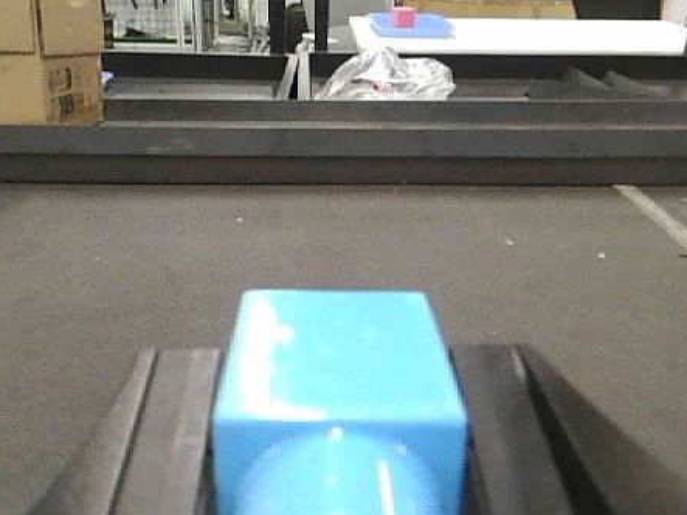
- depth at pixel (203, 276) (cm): 75
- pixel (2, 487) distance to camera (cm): 50
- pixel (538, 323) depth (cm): 69
